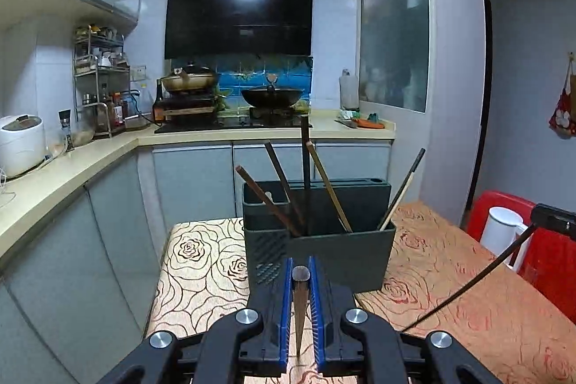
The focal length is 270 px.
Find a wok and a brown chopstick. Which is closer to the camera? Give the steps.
Wok: pixel (266, 98), depth ≈ 123.1 cm
Brown chopstick: pixel (266, 200), depth ≈ 29.4 cm
Comparison: 29.4 < 123.1
Closer: brown chopstick
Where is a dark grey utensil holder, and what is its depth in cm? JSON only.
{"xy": [354, 260], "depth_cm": 37.3}
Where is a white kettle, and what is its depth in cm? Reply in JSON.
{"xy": [505, 225], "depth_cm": 67.2}
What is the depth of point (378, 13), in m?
1.236
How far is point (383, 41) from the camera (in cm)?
124.1
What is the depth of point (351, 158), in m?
1.256
